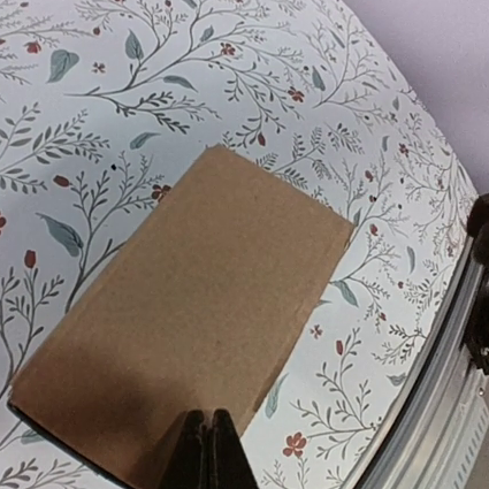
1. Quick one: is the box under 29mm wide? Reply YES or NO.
NO
